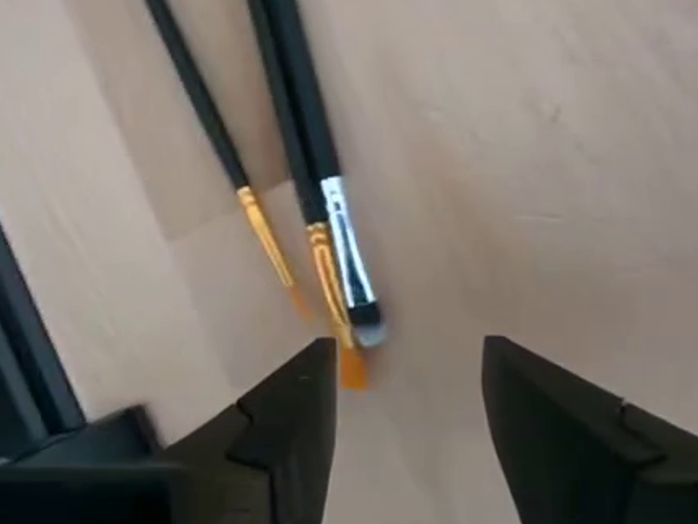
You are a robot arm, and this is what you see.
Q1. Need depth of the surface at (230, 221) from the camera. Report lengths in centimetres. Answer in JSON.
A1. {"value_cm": 13.7}

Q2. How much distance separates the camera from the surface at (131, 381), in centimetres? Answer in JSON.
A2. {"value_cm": 14.7}

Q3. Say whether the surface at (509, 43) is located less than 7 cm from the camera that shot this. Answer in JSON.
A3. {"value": false}

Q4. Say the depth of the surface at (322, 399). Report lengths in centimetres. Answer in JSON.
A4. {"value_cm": 8.5}

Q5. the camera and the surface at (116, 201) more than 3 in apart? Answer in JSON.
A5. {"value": true}

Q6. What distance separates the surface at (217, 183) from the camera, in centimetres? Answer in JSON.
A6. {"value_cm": 13.7}

